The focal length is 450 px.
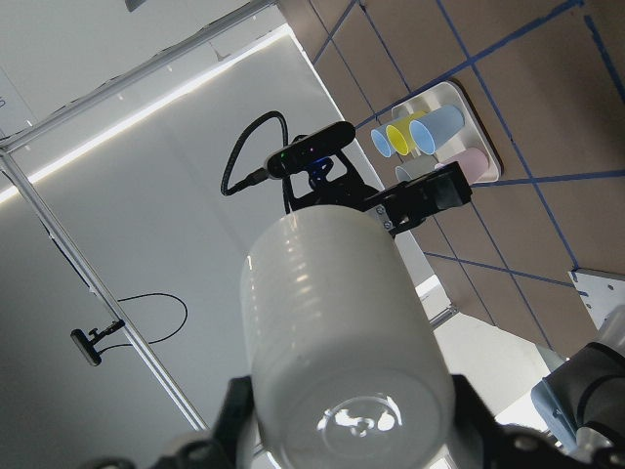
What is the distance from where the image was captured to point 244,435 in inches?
5.02

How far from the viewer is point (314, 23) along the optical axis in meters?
1.240

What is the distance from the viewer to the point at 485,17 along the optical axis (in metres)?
0.683

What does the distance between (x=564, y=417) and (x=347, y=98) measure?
1000 millimetres

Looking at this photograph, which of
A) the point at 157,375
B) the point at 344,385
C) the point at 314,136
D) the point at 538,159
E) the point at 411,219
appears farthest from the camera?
the point at 157,375

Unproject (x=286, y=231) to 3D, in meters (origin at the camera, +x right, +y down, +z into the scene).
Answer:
(-0.010, -0.001, 0.165)

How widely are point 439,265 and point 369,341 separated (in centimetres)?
141.1

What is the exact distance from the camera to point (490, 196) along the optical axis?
96.6cm

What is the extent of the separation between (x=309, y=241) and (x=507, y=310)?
1.202 meters

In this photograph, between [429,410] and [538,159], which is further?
[538,159]

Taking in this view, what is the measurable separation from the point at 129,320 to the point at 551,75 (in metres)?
1.229

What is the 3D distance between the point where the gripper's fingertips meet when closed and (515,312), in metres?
1.150

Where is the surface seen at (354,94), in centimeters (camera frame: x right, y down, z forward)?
(11.2, -39.7, 128.5)

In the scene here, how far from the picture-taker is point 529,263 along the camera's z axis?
0.982m

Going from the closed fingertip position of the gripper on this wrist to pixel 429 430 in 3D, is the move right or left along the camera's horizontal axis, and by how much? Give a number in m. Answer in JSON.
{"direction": "right", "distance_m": 0.019}

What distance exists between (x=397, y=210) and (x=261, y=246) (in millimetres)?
198

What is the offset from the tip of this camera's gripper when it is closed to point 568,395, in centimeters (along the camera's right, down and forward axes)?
(37.0, 18.4, 51.9)

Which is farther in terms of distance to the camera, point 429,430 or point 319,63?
point 319,63

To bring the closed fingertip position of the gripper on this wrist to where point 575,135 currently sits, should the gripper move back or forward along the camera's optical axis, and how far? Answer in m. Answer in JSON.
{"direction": "forward", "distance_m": 0.504}

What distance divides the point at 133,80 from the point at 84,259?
21.26 inches

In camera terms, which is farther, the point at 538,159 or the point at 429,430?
the point at 538,159

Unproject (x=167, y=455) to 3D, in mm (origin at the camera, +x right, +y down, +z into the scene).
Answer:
(-35, 53, 108)

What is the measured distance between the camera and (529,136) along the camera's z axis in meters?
0.752

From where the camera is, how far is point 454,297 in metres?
1.520

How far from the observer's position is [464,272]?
1.329 metres

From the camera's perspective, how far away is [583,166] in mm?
686

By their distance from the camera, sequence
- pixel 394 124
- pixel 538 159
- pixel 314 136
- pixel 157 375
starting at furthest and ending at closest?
pixel 157 375, pixel 394 124, pixel 538 159, pixel 314 136
